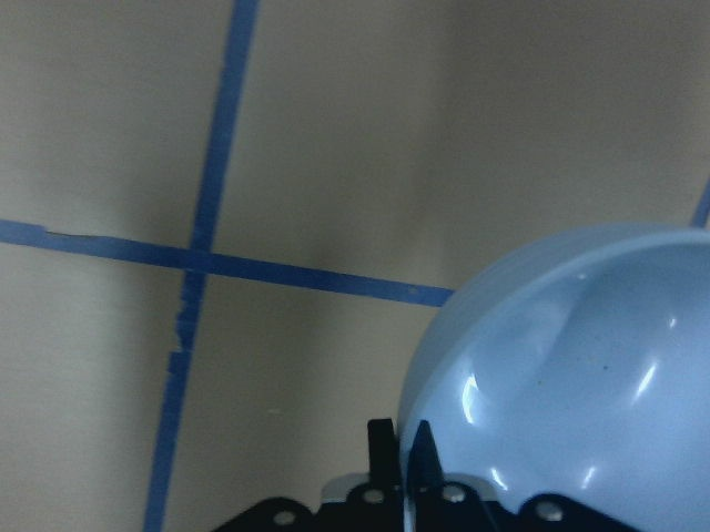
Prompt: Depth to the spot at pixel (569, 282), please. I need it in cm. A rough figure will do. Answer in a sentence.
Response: The distance between the lens and the spot at pixel (569, 282) is 17 cm.

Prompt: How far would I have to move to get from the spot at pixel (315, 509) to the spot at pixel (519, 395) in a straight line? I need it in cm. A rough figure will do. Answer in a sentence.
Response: The actual distance between the spot at pixel (315, 509) and the spot at pixel (519, 395) is close to 15 cm.

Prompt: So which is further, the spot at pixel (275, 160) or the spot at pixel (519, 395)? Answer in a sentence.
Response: Of the spot at pixel (275, 160) and the spot at pixel (519, 395), the one with the larger depth is the spot at pixel (275, 160).

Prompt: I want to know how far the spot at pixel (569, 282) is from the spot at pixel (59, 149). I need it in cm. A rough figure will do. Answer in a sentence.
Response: The straight-line distance between the spot at pixel (569, 282) and the spot at pixel (59, 149) is 20 cm.

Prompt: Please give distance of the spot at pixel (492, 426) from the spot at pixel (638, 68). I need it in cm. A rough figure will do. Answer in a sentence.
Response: The estimated distance from the spot at pixel (638, 68) to the spot at pixel (492, 426) is 18 cm.

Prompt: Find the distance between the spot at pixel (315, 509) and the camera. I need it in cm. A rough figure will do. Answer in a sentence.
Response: The estimated depth of the spot at pixel (315, 509) from the camera is 28 cm.

